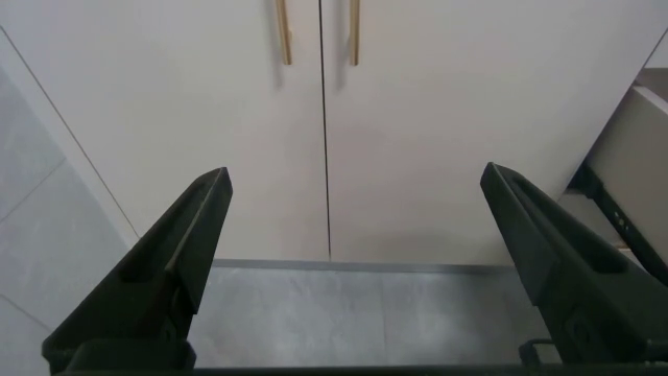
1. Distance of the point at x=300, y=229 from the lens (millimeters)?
589
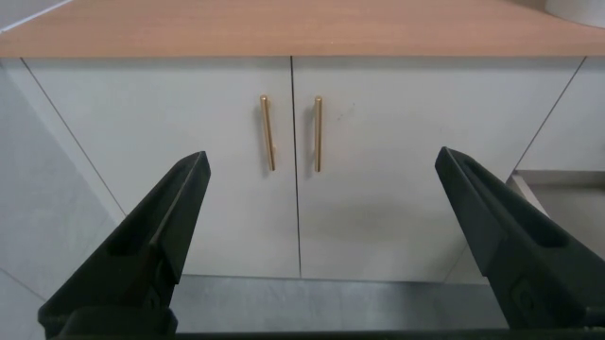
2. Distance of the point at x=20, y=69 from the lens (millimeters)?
424
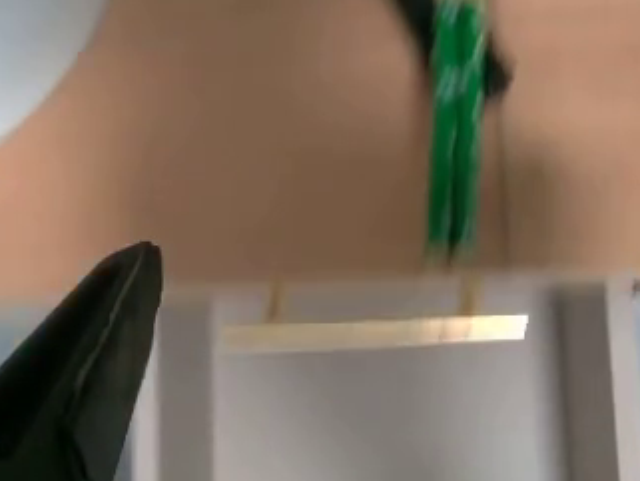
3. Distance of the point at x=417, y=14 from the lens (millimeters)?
181
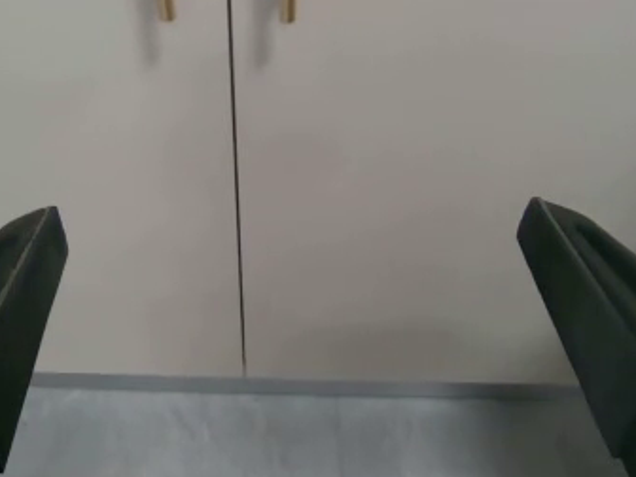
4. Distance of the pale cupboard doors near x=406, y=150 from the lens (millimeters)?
463
